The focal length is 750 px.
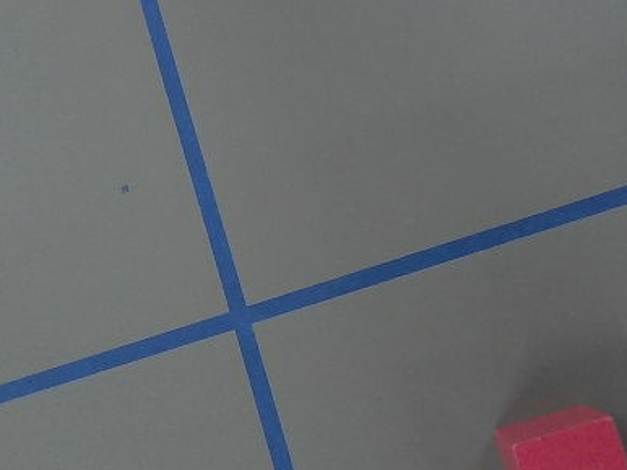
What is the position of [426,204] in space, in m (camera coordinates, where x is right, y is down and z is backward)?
(0.064, -0.018, -0.429)

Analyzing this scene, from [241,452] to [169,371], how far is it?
5.9cm

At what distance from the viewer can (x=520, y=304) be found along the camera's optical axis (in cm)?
42.0

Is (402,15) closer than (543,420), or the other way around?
(543,420)

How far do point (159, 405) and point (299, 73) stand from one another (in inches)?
8.08

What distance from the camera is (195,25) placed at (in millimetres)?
447

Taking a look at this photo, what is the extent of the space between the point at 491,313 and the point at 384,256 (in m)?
0.066

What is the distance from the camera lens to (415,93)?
1.428 feet

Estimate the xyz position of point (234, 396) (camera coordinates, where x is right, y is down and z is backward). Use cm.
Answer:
(-4.4, 8.9, -42.4)

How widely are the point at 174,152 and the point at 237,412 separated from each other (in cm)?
15.2

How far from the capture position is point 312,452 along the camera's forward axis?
41.9 cm

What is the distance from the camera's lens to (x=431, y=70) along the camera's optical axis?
43.6 cm

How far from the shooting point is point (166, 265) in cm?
43.3

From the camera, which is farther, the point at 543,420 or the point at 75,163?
the point at 75,163

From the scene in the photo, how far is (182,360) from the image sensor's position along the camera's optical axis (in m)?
0.428

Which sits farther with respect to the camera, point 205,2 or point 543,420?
point 205,2

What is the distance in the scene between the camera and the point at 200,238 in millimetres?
434

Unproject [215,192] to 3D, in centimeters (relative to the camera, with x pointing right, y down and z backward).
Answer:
(-5.7, -2.5, -43.6)

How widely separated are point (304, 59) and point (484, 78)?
10.6 cm

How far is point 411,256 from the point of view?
426 millimetres

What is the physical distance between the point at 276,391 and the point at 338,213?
104mm
